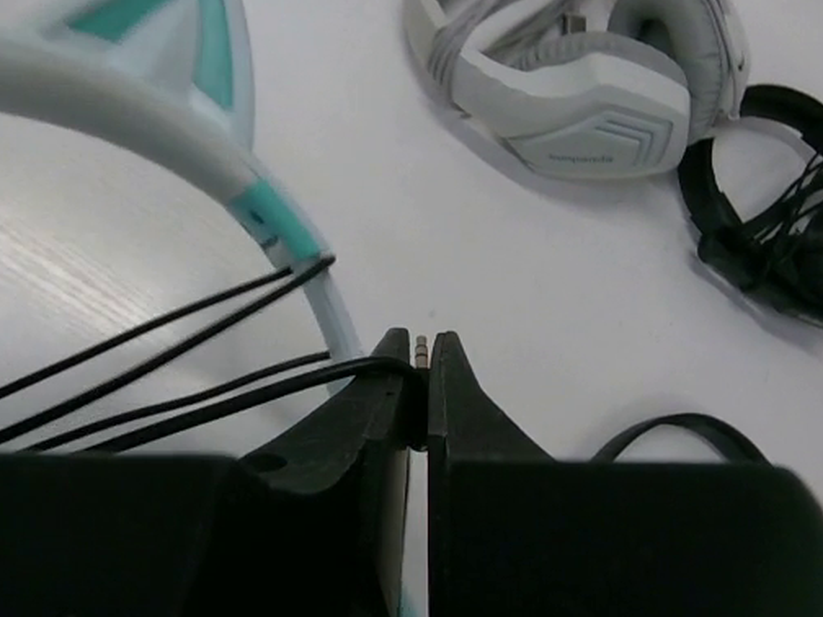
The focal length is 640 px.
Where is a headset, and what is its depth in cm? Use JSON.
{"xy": [609, 103], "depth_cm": 34.9}
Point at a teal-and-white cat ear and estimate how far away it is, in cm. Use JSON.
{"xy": [164, 18], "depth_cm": 14.8}
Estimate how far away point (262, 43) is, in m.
0.384
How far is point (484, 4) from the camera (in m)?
0.364
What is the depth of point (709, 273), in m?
0.449
